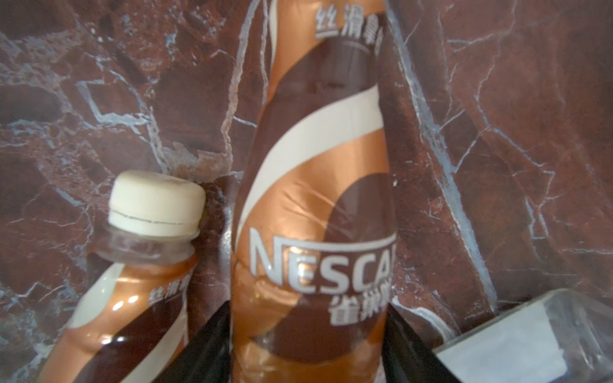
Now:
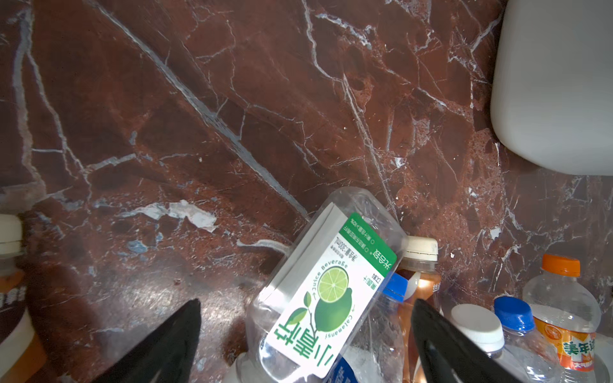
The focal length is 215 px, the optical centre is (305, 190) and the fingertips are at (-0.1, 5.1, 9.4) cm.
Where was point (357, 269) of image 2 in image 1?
out of view
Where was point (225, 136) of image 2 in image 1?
[437, 162]
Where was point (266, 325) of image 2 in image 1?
out of view
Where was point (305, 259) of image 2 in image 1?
out of view
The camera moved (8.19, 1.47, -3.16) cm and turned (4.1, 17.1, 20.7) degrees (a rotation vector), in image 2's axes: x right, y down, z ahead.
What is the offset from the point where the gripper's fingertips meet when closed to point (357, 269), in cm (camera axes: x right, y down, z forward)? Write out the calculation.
Match in image 1: out of view, so can't triangulate
Estimated depth ≈ 14.9 cm
Right of the camera ≈ 3.6 cm
Down from the camera ≈ 5.1 cm
Offset = (right, down, depth) - fingertips = (3.6, 5.1, 14.9) - (-0.1, 5.1, 9.4) = (3.7, 0.0, 5.5) cm
Between the fingers? no
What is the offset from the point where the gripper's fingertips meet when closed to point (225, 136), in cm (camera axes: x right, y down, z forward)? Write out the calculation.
Match in image 1: (437, 162)
Lens distortion: small
Corrected for the turn = (437, 162) rotated by (-4.1, -17.1, -20.7) degrees = (348, 151)
Disparity in x = 348 - 225 = 123 px
Pixels from centre = 348 - 305 = 43 px
Depth = (focal length · move right - pixels from centre · move ahead) / disparity = (215 · 8.19 - 43 · (-3.16)) / 123 = (1760.85 - (-135.88)) / 123 = 1896.73 / 123 = 15.4 cm
Right of the camera ≈ -5.7 cm
Down from the camera ≈ -3.6 cm
Offset = (right, down, depth) - fingertips = (-5.7, -3.6, 15.4) - (-0.1, 5.1, 9.4) = (-5.6, -8.7, 6.0) cm
Between the fingers? no
